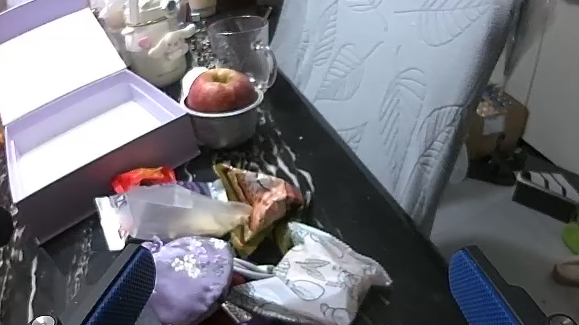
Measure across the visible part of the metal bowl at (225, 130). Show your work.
Physical size ~ 7.6 cm
Edges: (192, 124), (258, 116)
Apparent size = sqrt((258 - 192)**2 + (124 - 116)**2) = 66 px
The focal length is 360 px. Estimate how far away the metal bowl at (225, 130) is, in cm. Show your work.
Distance from the camera = focal length * physical size / apparent size = 360 * 7.6 / 66 = 41.5 cm
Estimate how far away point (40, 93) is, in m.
0.439
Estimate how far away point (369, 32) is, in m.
0.559
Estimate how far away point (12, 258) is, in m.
0.272
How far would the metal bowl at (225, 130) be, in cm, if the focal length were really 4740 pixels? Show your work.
Distance from the camera = focal length * physical size / apparent size = 4740 * 7.6 / 66 = 545.8 cm
